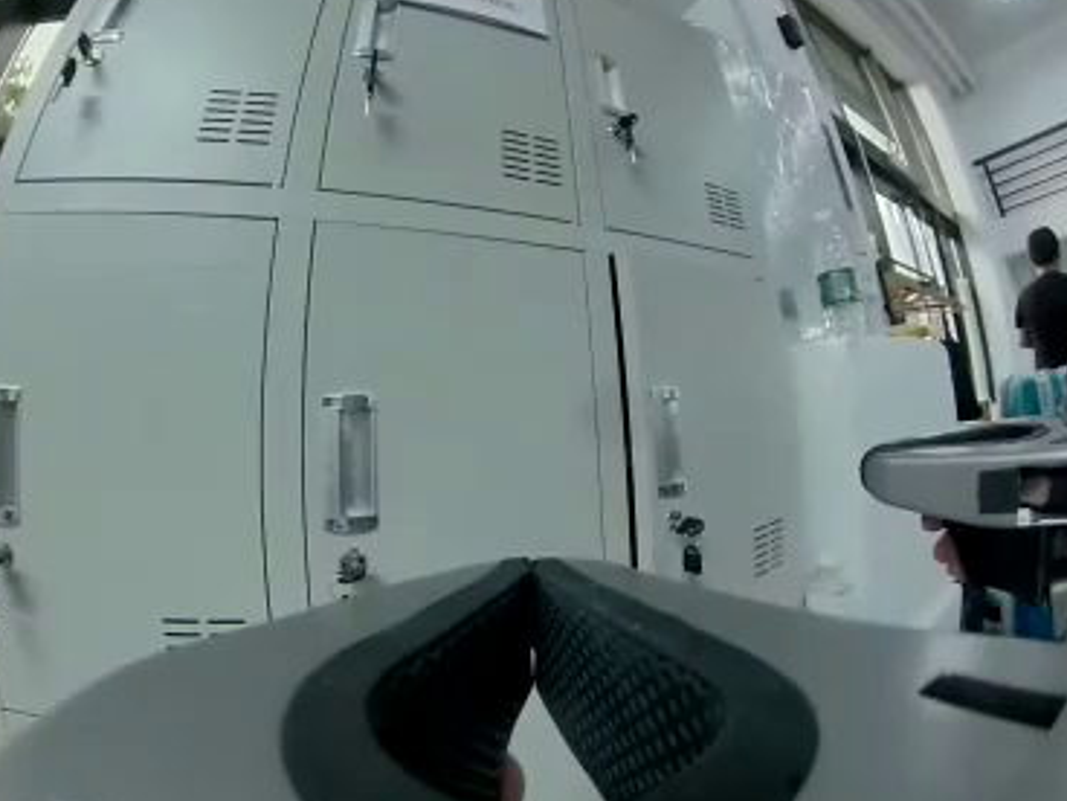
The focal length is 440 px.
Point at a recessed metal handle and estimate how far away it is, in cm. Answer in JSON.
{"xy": [349, 410], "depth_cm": 32.5}
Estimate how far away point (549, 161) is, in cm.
44.5
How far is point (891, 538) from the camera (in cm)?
47.8
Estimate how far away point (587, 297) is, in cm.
43.0
